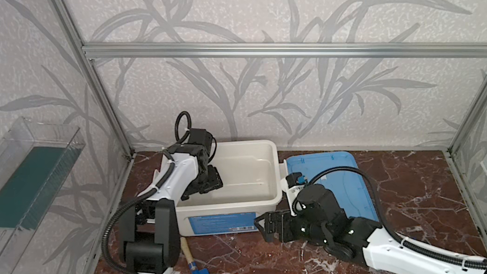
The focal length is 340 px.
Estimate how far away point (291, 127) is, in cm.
121.5
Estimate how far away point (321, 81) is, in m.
1.075
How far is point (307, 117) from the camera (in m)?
1.184
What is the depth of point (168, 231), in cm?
59.4
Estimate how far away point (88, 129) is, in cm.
103.8
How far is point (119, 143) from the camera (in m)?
1.189
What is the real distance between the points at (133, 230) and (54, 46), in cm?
60.6
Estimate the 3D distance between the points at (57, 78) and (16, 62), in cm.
14.2
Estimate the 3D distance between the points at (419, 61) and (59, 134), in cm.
103.0
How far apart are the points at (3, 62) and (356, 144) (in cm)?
104.7
